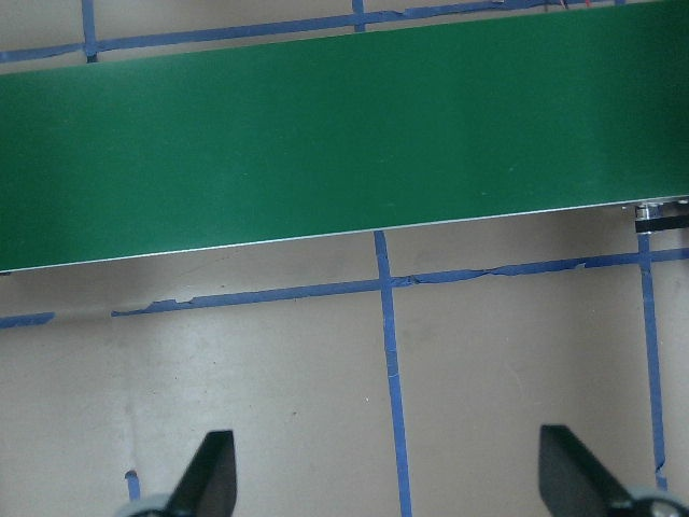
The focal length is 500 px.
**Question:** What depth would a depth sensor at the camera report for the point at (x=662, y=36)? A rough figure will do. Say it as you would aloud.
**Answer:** thirty-eight centimetres

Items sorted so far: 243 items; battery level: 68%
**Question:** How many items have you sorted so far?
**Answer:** 243 items.

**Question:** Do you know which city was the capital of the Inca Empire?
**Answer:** The capital of the Inca Empire was Cusco.

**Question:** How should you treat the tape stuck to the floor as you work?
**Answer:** Avoid scraping or peeling it.

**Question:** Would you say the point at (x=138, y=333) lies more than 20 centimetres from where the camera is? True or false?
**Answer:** true

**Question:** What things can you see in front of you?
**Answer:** I can see a long green surface, lines of blue tape, a pale floor and two dark gripper fingers.

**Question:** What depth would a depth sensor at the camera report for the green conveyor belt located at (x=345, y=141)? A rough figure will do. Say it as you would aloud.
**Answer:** thirty-eight centimetres

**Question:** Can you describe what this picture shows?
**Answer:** A flat green strip, seen from above, stretches across the view over a pale floor marked with a grid of blue tape, with two dark gripper fingers at the bottom edge.

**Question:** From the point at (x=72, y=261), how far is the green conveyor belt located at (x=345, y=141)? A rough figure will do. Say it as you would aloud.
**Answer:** twenty-three centimetres

